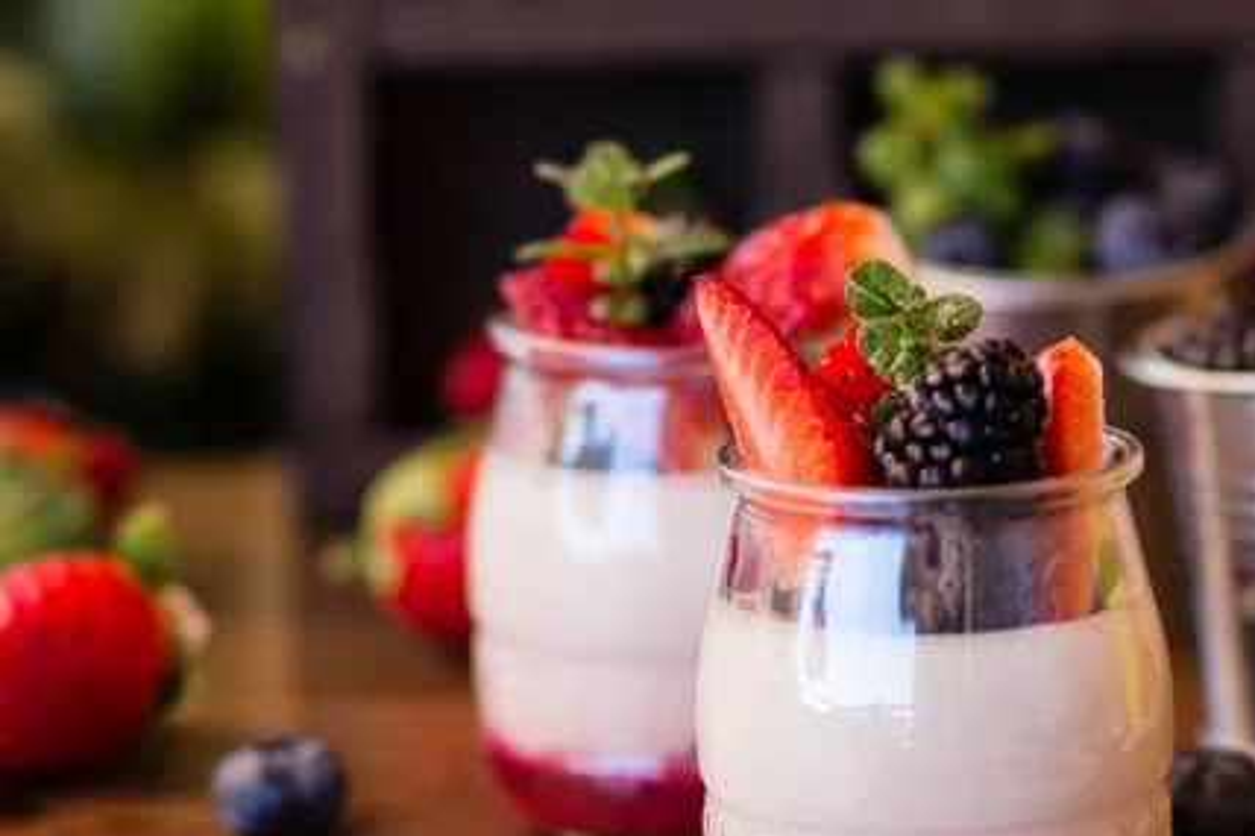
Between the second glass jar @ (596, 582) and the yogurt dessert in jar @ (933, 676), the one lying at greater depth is the second glass jar.
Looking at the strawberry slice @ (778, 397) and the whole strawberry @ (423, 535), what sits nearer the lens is the strawberry slice.
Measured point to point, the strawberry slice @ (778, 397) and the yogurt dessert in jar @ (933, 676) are 4.0 centimetres apart.
